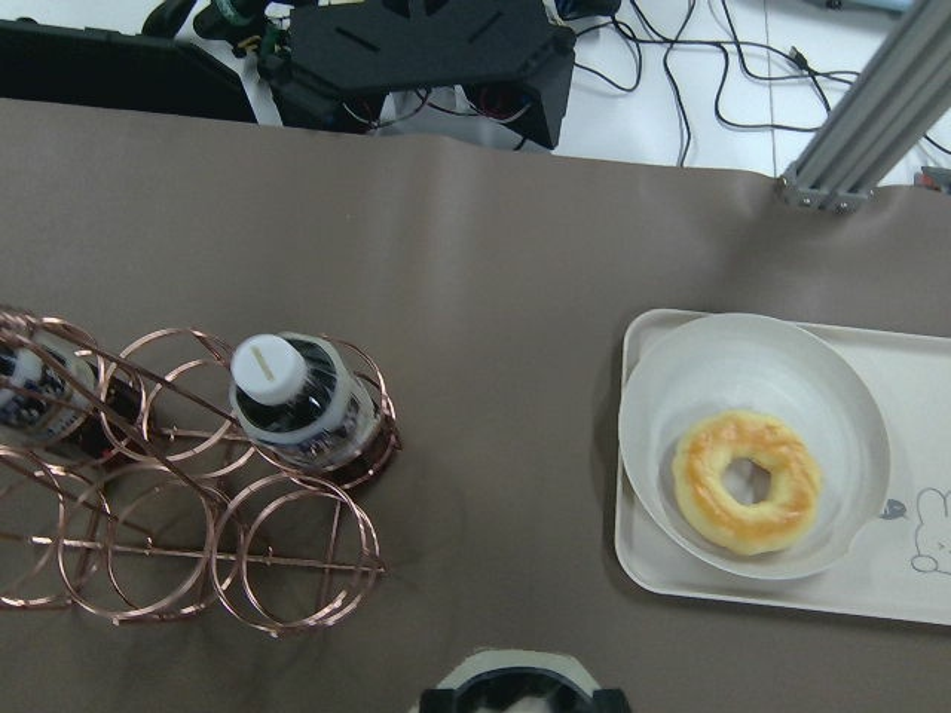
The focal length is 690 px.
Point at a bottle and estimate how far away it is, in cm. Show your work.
Pixel: (302, 407)
Edge pixels: (249, 438), (344, 364)
Span in pixels = sqrt((344 - 249)**2 + (438 - 364)**2) = 120 px
Real span ~ 6.1 cm
Depth = focal length * real span / span in pixels = 690 * 6.1 / 120 = 35.1 cm
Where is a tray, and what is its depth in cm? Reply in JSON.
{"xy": [893, 575], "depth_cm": 49.4}
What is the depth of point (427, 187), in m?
0.612
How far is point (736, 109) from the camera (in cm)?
80.5
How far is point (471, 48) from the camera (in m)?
0.641
